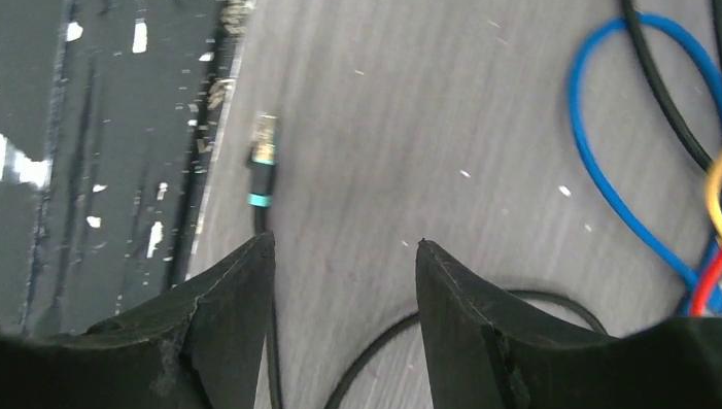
The camera is separated from the spot at column 621, row 300 by twenty-eight centimetres.
The camera is separated from the spot at column 469, row 250 by twenty-five centimetres.
The camera is separated from the spot at column 4, row 281 by twenty-one centimetres.
